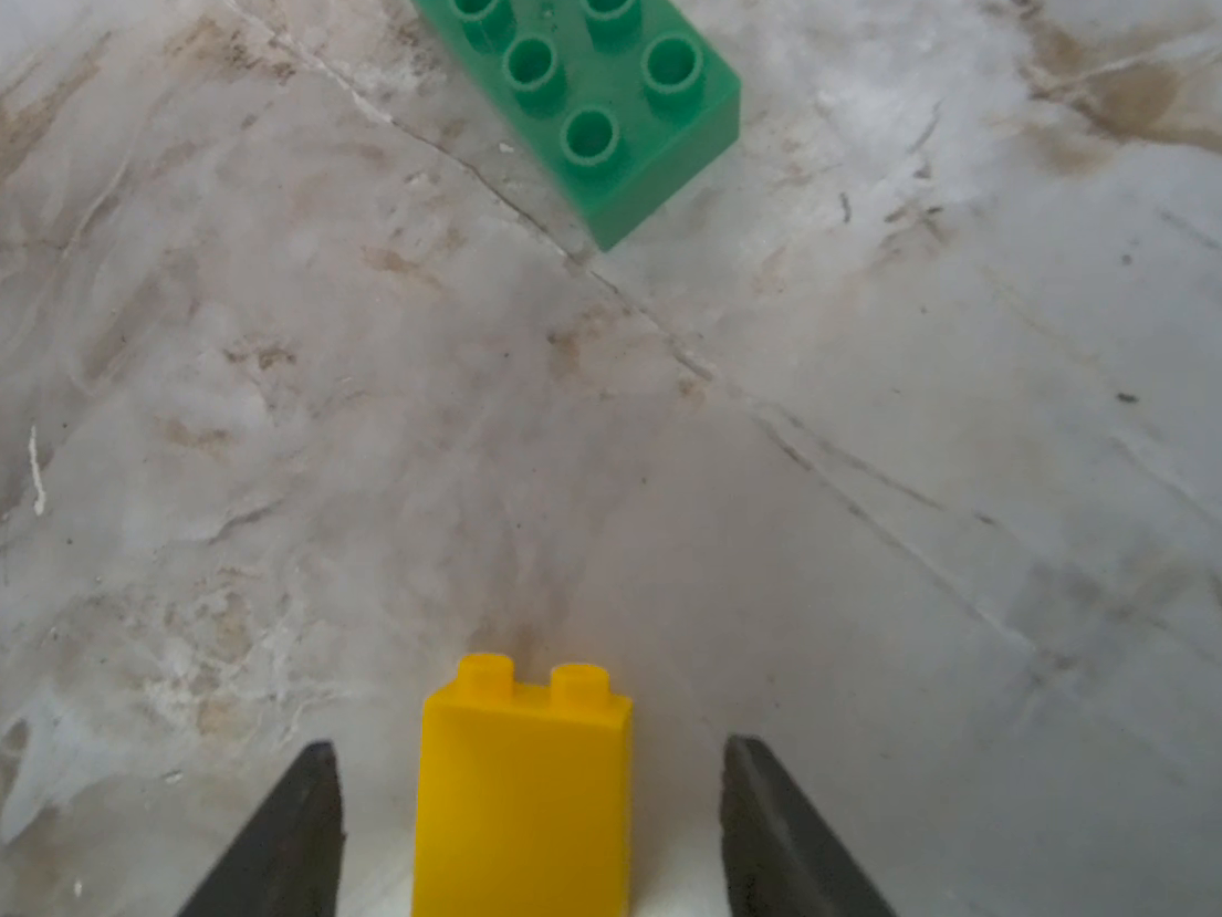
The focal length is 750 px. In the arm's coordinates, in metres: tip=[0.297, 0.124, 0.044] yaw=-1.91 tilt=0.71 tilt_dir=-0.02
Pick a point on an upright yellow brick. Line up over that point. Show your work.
Upright yellow brick: pixel (524, 850)
Spot straight below the gripper: (569, 746)
Offset right in the picture ≈ -0.008 m
Offset up in the picture ≈ -0.014 m
Picture right, in the arm's axes = (cos(yaw), sin(yaw)) = (cos(-1.91), sin(-1.91)) = (-0.333, -0.943)
Picture up, in the arm's axes = (-sin(yaw), cos(yaw)) = (0.943, -0.333)
Move = offset right × picture right + offset up × picture up = -0.008 × (-0.333, -0.943) + (-0.014) × (0.943, -0.333) = (-0.011, 0.012) m
Target = tip + move = (0.297, 0.124) + (-0.011, 0.012) = (0.286, 0.136) m
Distance to move = √((-0.011)² + 0.012²) = 0.016 m
Already lined up (within 0.02 m)? 0.016 < 0.02, so yes
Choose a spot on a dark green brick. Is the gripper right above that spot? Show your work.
Dark green brick: pixel (572, 37)
Spot straight below the gripper: (569, 746)
Offset right in the picture ≈ 0.002 m
Offset up in the picture ≈ 0.105 m
Picture right, in the arm's axes = (cos(yaw), sin(yaw)) = (cos(-1.91), sin(-1.91)) = (-0.333, -0.943)
Picture up, in the arm's axes = (-sin(yaw), cos(yaw)) = (0.943, -0.333)
Move = offset right × picture right + offset up × picture up = 0.002 × (-0.333, -0.943) + 0.105 × (0.943, -0.333) = (0.098, -0.037) m
Target = tip + move = (0.297, 0.124) + (0.098, -0.037) = (0.395, 0.087) m
Distance to move = √(0.098² + (-0.037)²) = 0.105 m
Lined up (within 0.02 m)? 0.105 ≥ 0.02, so no
